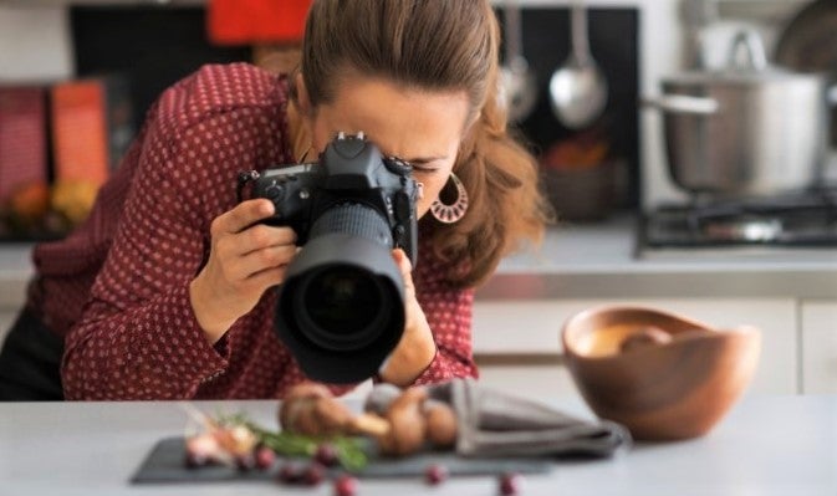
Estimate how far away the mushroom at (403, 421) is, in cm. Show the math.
Edge pixels: (404, 390), (404, 455)
True size: about 4.9 cm
Size in the image = 455 - 390 = 65 px
Focal length: about 2430 px
Distance from the camera = focal length * true size / size in the image = 2430 * 4.9 / 65 = 183.2 cm
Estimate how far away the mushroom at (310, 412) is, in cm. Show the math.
Edge pixels: (278, 415), (353, 415)
True size: about 5.8 cm
Size in the image = 353 - 278 = 75 px
Distance from the camera = focal length * true size / size in the image = 2430 * 5.8 / 75 = 187.9 cm
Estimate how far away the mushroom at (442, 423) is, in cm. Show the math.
Edge pixels: (437, 401), (444, 446)
True size: about 3.5 cm
Size in the image = sqrt((444 - 437)^2 + (446 - 401)^2) = 46 px
Distance from the camera = focal length * true size / size in the image = 2430 * 3.5 / 46 = 184.9 cm
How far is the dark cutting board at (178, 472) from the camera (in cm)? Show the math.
Edge pixels: (143, 459), (543, 462)
True size: about 30.1 cm
Size in the image = sqrt((543 - 143)^2 + (462 - 459)^2) = 400 px
Distance from the camera = focal length * true size / size in the image = 2430 * 30.1 / 400 = 182.9 cm
